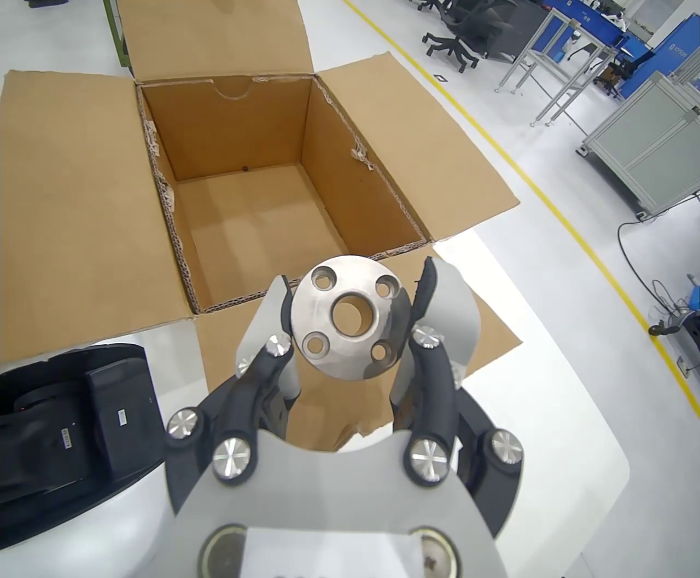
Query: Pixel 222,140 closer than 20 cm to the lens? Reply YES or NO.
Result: NO
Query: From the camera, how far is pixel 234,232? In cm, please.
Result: 40.2 cm
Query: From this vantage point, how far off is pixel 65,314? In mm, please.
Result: 162 mm
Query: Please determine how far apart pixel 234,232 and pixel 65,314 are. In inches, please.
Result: 10.2 in
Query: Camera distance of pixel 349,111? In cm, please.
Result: 33.0 cm
